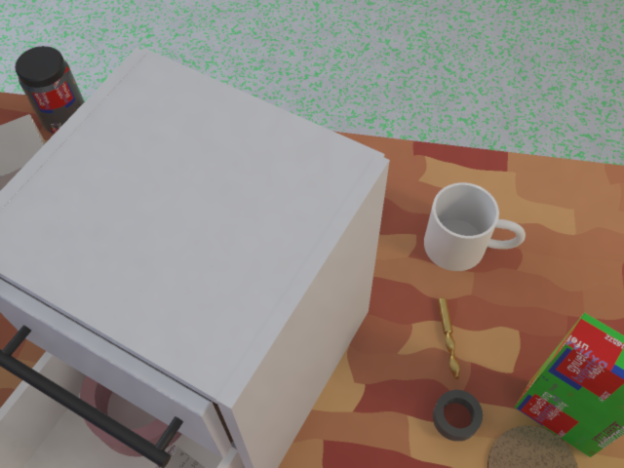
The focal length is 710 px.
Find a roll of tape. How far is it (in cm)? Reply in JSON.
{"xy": [465, 402], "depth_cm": 74.2}
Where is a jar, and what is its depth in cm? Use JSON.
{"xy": [49, 86], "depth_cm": 86.7}
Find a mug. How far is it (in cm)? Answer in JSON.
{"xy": [465, 219], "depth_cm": 86.1}
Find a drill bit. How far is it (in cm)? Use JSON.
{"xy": [448, 336], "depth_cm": 78.4}
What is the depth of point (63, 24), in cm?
229.0
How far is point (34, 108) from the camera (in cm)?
90.3
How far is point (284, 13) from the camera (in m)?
2.305
